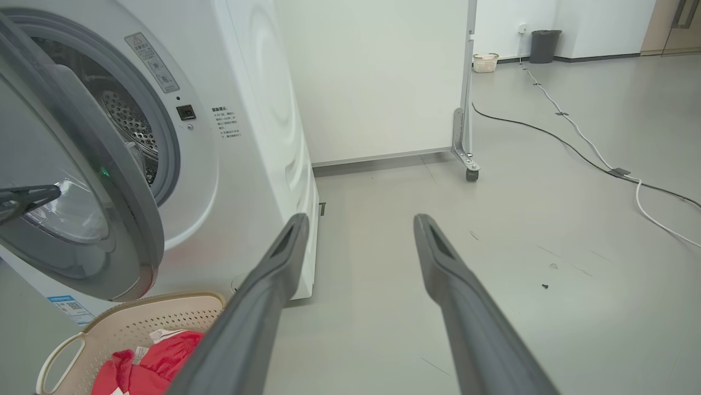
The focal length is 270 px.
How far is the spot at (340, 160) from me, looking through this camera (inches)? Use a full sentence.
The image puts the spot at (340, 160) at a depth of 43.1 in.
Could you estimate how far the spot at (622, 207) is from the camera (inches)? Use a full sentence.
The range from the camera to the spot at (622, 207) is 29.2 in.
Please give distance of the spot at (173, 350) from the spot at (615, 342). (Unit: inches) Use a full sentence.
Taking depth into account, the spot at (173, 350) and the spot at (615, 342) are 32.1 in apart.
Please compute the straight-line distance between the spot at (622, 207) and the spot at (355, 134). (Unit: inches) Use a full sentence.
From the spot at (622, 207) to the spot at (355, 134) it is 34.5 in.
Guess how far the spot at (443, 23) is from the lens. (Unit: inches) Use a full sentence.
The estimated depth of the spot at (443, 23) from the camera is 32.9 in.
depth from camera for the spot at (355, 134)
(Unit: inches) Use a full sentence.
Looking through the camera, the spot at (355, 134) is about 40.6 in away.
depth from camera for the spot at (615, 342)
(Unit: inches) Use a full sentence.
Relative to the camera, the spot at (615, 342) sits at a depth of 18.4 in.
